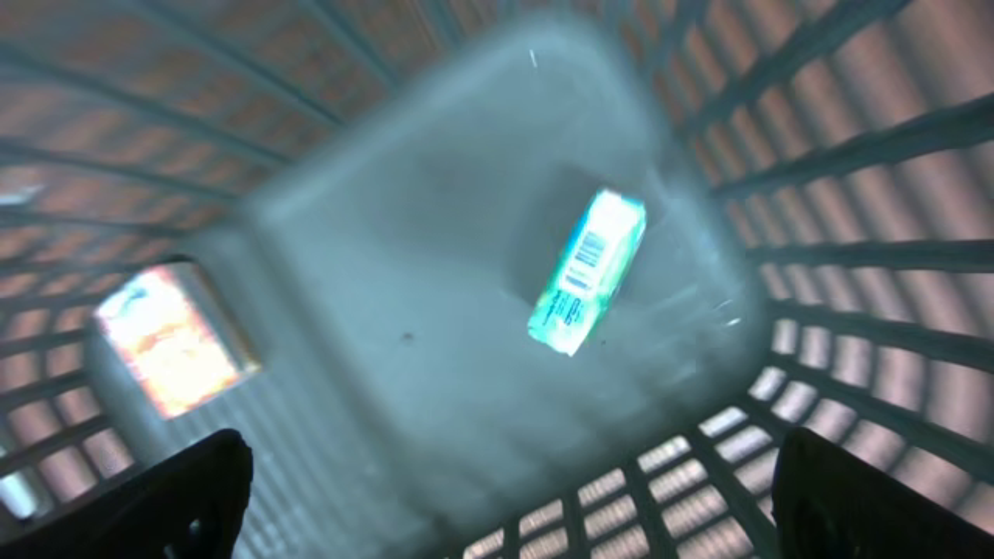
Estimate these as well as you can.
The real width of the teal packet is roughly 1.1 in.
From where the picture was taken, the barcode is about 8.9 in away.
Based on the photo, the length of the teal packet is estimated at 3.0 in.
